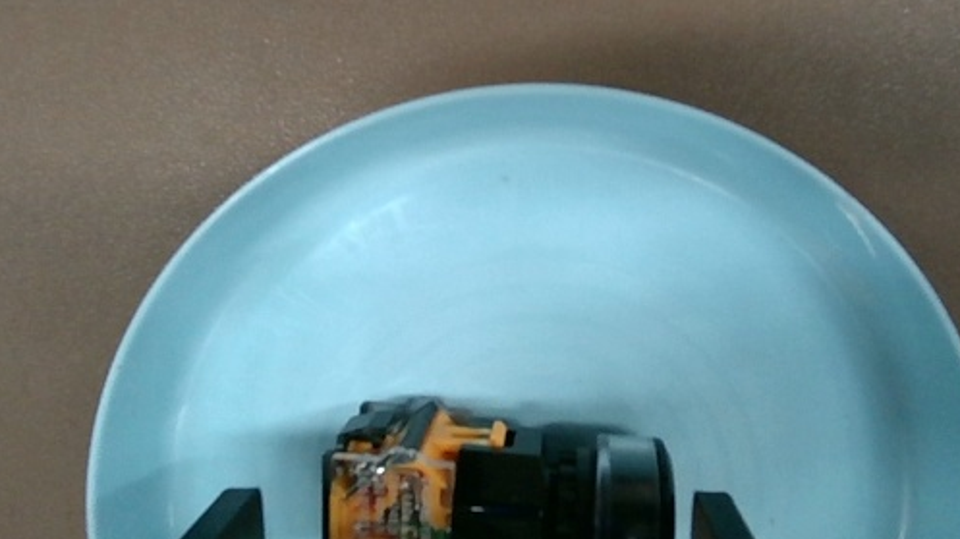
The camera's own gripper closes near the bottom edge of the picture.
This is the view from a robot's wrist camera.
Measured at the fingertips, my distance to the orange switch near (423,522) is one inch.
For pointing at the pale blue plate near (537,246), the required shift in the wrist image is up.
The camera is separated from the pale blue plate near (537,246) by six inches.
